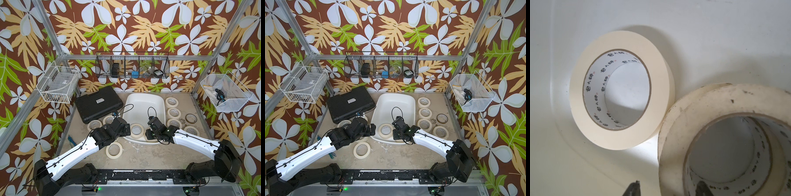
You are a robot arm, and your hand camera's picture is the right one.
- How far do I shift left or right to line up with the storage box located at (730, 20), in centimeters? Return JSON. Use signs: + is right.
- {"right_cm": 7.1}
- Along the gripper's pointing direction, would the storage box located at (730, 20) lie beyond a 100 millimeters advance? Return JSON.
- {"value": true}
